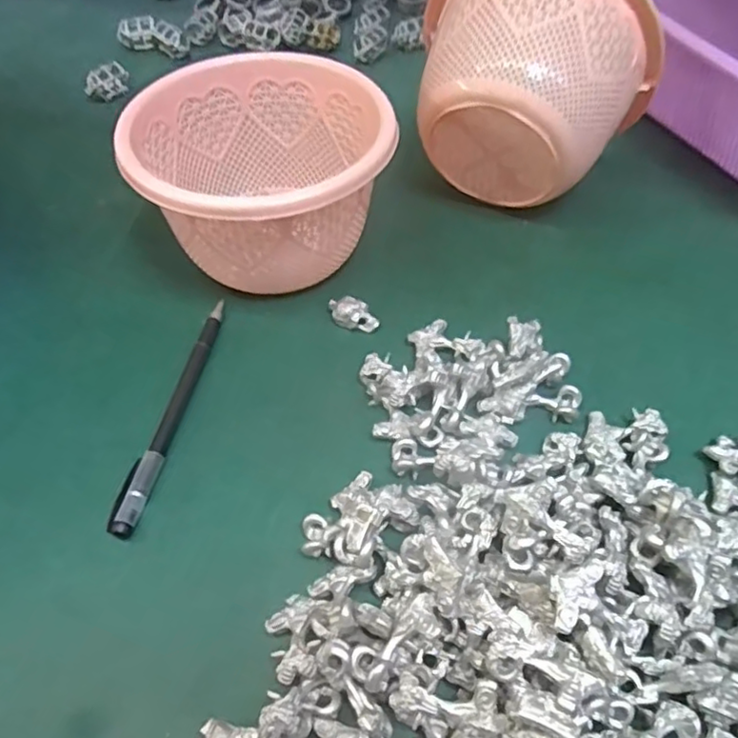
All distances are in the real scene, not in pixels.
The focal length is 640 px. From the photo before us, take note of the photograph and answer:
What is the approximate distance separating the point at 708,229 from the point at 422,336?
21.2 cm

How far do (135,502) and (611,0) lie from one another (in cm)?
36.5

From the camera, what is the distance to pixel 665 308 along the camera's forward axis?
383 millimetres

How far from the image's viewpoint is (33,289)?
1.299ft

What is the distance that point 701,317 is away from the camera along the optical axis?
0.377 metres

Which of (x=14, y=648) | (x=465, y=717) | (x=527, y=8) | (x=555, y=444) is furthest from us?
(x=527, y=8)

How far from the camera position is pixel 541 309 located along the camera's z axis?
0.388 meters

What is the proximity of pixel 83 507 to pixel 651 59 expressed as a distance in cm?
40.4

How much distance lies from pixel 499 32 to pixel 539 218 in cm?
11.7

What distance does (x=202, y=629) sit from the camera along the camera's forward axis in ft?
0.879

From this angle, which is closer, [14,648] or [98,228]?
[14,648]

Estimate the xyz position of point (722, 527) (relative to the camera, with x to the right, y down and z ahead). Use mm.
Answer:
(158, 71, 280)

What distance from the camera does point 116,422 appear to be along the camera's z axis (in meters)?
0.333

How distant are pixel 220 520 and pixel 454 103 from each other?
26.9cm

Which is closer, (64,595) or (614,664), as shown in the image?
(614,664)

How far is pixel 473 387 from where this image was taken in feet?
1.080

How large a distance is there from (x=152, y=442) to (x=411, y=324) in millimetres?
162

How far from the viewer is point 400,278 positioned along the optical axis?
0.410 meters

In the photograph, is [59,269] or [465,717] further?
[59,269]

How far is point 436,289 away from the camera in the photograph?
405 millimetres

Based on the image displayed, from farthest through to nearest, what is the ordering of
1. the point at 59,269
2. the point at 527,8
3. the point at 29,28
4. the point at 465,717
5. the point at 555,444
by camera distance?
the point at 29,28, the point at 59,269, the point at 527,8, the point at 555,444, the point at 465,717

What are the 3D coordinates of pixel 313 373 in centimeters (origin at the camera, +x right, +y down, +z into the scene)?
(-3.1, 0.4, 35.9)

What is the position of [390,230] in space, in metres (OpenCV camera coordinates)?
(0.015, -0.090, 0.436)
